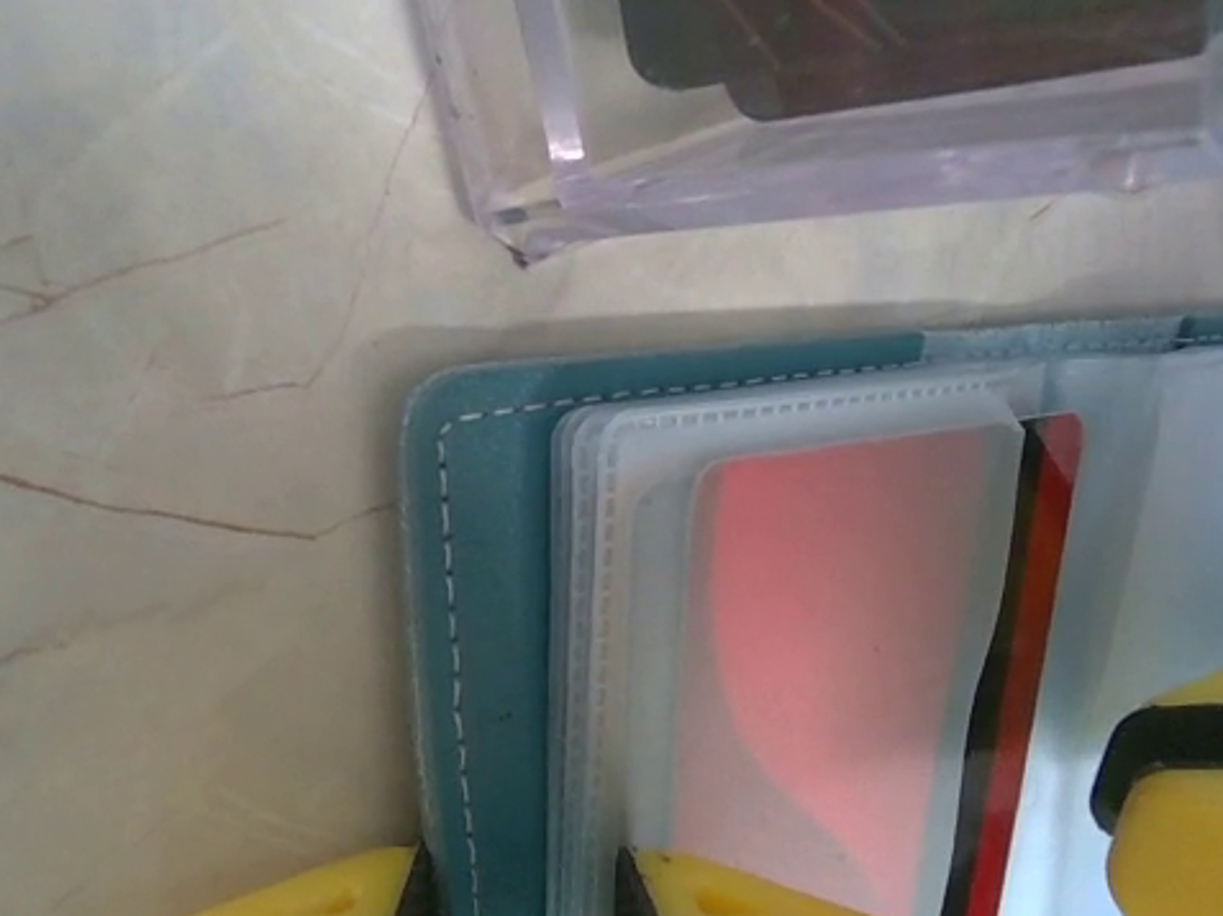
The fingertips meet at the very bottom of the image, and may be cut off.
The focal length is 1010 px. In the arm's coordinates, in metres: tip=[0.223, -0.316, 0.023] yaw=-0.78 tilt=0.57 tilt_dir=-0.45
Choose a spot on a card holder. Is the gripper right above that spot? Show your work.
Card holder: at (498, 673)
Spot straight below the gripper: (527, 902)
Gap right in the image ≈ -0.003 m
Gap up in the image ≈ 0.024 m
Image right, in the arm's axes = (cos(yaw), sin(yaw)) = (cos(-0.78), sin(-0.78)) = (0.711, -0.703)
Image up, in the arm's axes = (-sin(yaw), cos(yaw)) = (0.703, 0.711)
Move = gap right × image right + gap up × image up = -0.003 × (0.711, -0.703) + 0.024 × (0.703, 0.711) = (0.015, 0.019) m
Goal = tip + move = (0.223, -0.316) + (0.015, 0.019) = (0.238, -0.297) m
Length of the move = √(0.015² + 0.019²) = 0.024 m
Lined up (within 0.02 m)? 0.024 ≥ 0.02, so no
